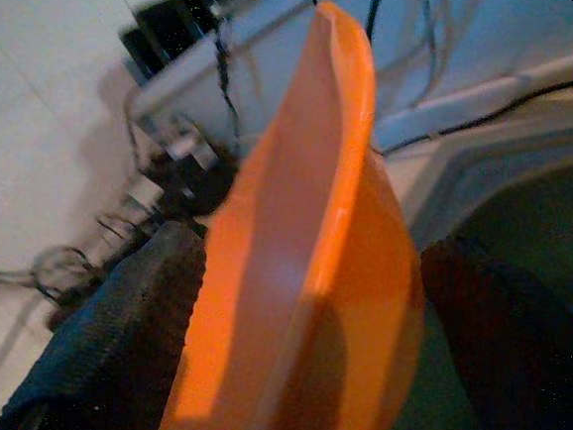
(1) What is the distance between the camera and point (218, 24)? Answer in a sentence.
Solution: As far as I can tell, point (218, 24) is 52.5 centimeters from the camera.
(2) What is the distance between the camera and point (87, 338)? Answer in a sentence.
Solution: As far as I can tell, point (87, 338) is 6.0 centimeters from the camera.
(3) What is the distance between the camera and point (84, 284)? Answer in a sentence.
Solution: As far as I can tell, point (84, 284) is 56.4 centimeters from the camera.
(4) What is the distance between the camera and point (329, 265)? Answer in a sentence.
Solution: As far as I can tell, point (329, 265) is 7.1 centimeters from the camera.
